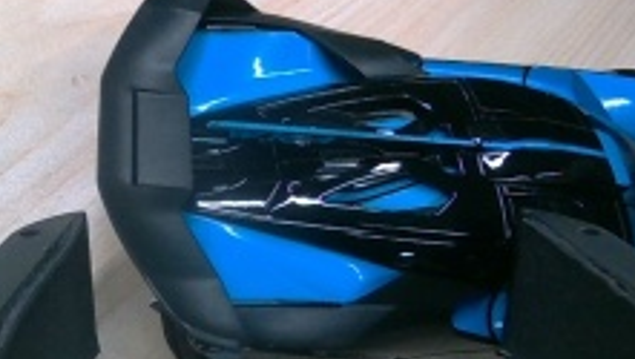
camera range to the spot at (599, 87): 12.7 cm.
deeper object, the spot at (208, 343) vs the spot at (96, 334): The spot at (96, 334).
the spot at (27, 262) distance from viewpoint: 7.3 cm.
